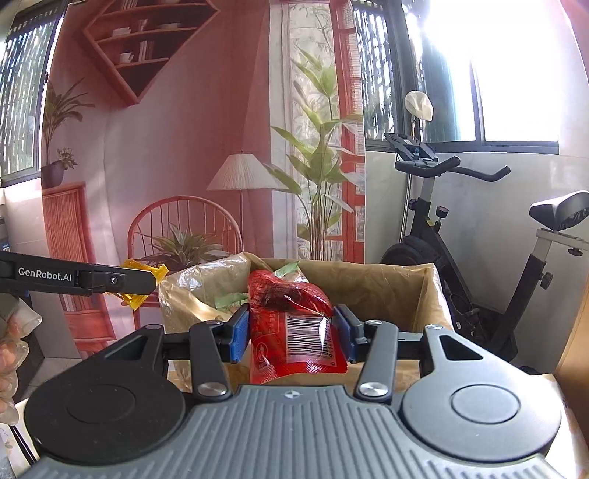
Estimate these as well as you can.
<question>Please determine how far apart the red snack pouch at pixel (294,331) and point (516,153) are.
A) 0.804 m B) 1.194 m C) 1.772 m</question>
<answer>B</answer>
<question>How much is the distance from point (410,303) to point (416,24)?
A) 6.223 m B) 1.086 m C) 3.478 m D) 1.943 m</question>
<answer>D</answer>
<question>Along the viewing direction, how far away is the red snack pouch at pixel (294,331)?
A) 0.118 m B) 0.225 m</question>
<answer>A</answer>
<question>What is the distance between the camera and point (416,24)?
A) 1.273 m B) 0.725 m C) 0.413 m D) 2.234 m</question>
<answer>A</answer>
<question>What depth does the camera see point (225,136) at?
A) 0.333 m B) 0.527 m C) 0.211 m D) 0.834 m</question>
<answer>D</answer>
<question>Depth-wise, how much farther is point (507,246) than point (136,93)?
A) 0.198 m B) 0.392 m C) 0.100 m</question>
<answer>A</answer>
<question>Which is farther away in this picture, point (410,303) or point (516,153)?
A) point (516,153) B) point (410,303)</question>
<answer>A</answer>
<question>What is the depth value of point (316,145)?
A) 0.946 m B) 2.055 m</question>
<answer>A</answer>
